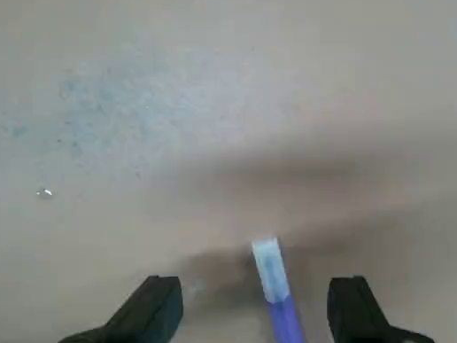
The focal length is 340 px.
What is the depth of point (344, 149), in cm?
20.0
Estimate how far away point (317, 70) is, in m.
0.194
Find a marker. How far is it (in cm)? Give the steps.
Pixel: (284, 320)
Opposite edges: (270, 317), (295, 310)
Apparent size = √((295 - 270)² + (317 - 310)²) = 26 px
Physical size ≈ 1.6 cm
Distance = focal length × physical size / apparent size = 340 × 1.6 / 26 = 20.9 cm
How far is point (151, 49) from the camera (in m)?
0.190
